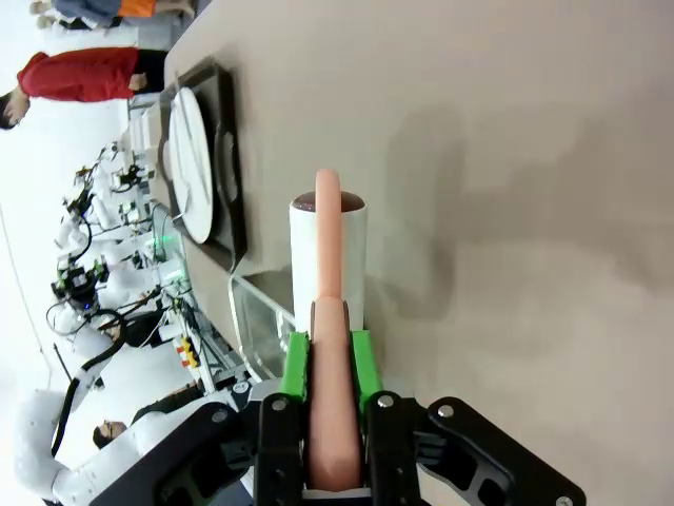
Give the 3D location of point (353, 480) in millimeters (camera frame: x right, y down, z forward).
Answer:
(4, 59, 91)

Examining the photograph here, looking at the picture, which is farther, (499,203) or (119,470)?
(119,470)

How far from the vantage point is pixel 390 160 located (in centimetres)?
24.5

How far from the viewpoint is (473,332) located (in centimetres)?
22.0

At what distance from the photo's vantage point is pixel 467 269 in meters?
0.214

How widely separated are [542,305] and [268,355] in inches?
13.40

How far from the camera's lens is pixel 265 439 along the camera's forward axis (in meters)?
0.090

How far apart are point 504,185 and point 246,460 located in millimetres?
168

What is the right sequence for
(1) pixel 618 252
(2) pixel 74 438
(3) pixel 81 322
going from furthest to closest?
(2) pixel 74 438 → (3) pixel 81 322 → (1) pixel 618 252

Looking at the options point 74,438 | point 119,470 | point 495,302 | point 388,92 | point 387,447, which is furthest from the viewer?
point 74,438

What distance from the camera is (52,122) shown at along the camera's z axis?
328.3 cm

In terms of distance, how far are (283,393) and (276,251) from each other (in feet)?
1.065

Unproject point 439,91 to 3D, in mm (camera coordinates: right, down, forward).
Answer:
(57, -95, 196)

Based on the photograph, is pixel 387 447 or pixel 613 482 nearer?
pixel 387 447

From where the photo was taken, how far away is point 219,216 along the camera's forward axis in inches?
21.79

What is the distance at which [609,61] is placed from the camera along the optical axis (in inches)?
4.57

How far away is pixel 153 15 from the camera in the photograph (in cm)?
298.7

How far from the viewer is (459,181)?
0.203m

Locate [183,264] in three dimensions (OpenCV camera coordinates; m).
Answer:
(-0.746, 0.022, 1.749)

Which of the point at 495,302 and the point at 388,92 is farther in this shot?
the point at 388,92

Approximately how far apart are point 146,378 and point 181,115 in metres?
4.198

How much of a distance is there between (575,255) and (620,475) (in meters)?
0.128

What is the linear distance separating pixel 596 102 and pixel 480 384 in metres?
0.175
